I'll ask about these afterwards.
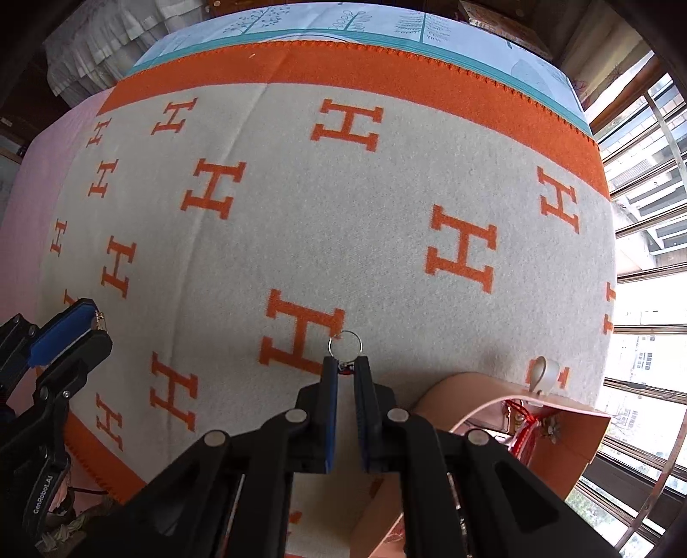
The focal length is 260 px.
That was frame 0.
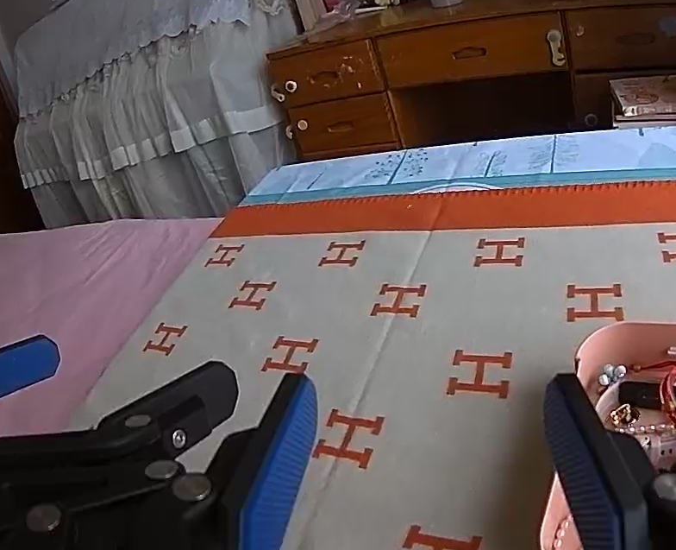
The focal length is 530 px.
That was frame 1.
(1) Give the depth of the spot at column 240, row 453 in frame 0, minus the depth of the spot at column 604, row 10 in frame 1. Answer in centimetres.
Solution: -91.9 centimetres
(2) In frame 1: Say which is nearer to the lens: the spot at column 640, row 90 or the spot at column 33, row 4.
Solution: The spot at column 640, row 90
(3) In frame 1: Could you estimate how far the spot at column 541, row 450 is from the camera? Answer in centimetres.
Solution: Approx. 30.6 centimetres
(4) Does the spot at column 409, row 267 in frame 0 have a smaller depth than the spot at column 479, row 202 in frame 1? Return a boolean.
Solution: True
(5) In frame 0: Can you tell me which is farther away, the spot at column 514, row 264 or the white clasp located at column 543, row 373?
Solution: The spot at column 514, row 264
